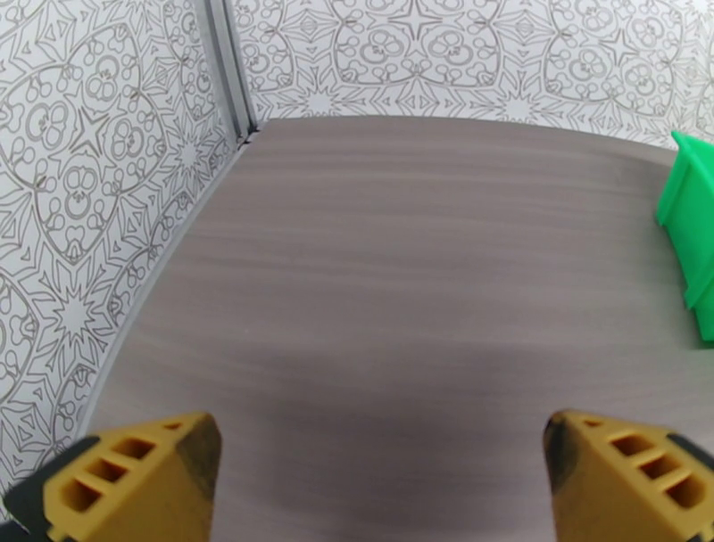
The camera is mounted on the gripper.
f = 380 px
sideways move needed to align with the green bin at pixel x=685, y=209? I need it in mm. Write numbers in words. -> two hundred forty-eight millimetres right
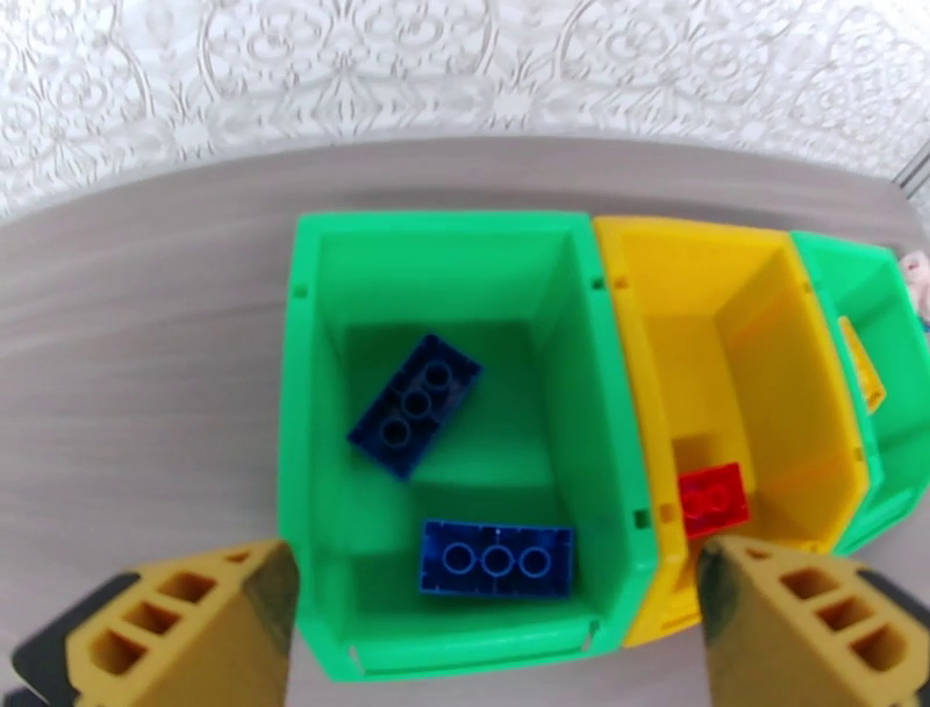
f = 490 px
sideways move needed to align with the blue lego at pixel x=428, y=388? I need it in mm. Write numbers in words. -> twenty-eight millimetres left
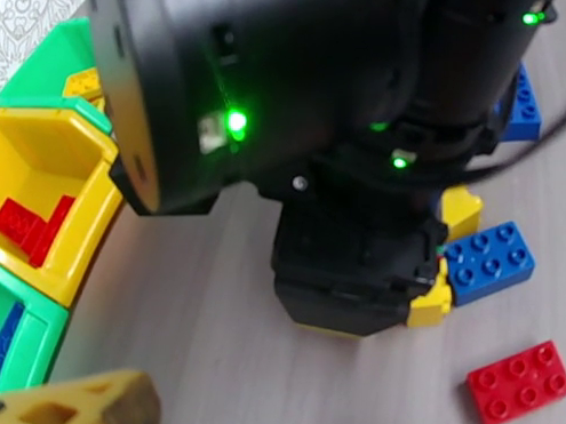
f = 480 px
sideways move needed to align with the blue brick at pixel x=491, y=261? I need it in mm. Write numbers in words. -> seventy-two millimetres right
